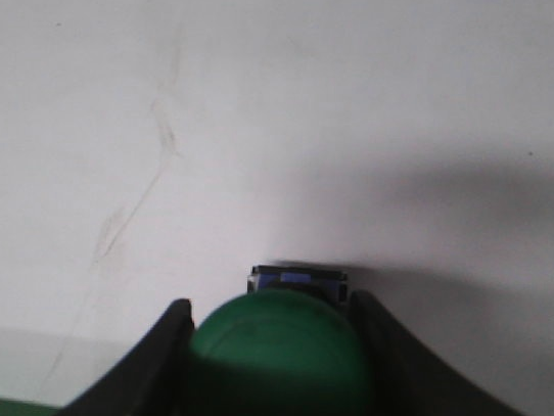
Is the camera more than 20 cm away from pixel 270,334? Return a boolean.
False
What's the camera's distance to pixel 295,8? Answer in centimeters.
17.9 cm
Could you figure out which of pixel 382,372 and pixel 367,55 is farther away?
Pixel 367,55
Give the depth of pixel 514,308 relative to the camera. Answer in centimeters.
16.7 cm
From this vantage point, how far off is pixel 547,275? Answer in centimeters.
16.6 cm
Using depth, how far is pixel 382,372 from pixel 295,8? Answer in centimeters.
13.7 cm
